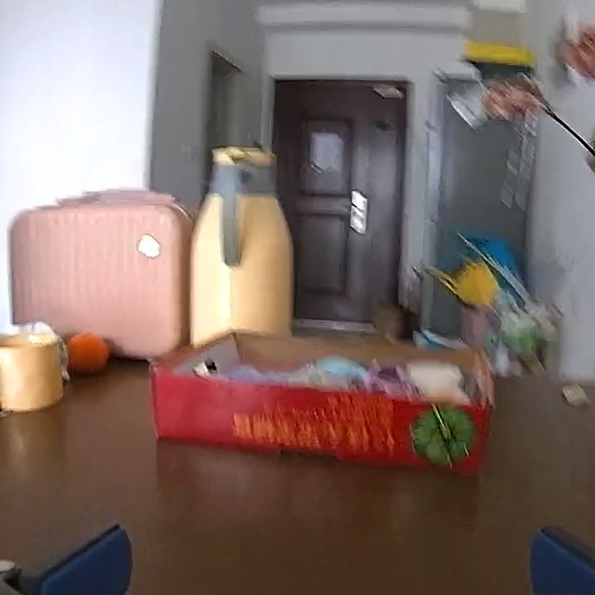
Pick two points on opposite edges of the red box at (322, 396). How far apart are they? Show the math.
Actual span ~ 32.4 cm
Edges: (151, 379), (490, 413)
Apparent span = sqrt((490 - 151)**2 + (413 - 379)**2) = 341 px
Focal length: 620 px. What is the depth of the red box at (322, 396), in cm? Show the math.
Distance from the camera = focal length * actual span / apparent span = 620 * 32.4 / 341 = 58.9 cm
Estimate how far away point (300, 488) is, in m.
0.518
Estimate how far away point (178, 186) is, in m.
3.365
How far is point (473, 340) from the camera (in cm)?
297.9
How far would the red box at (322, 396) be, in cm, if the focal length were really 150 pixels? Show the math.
Distance from the camera = focal length * actual span / apparent span = 150 * 32.4 / 341 = 14.3 cm
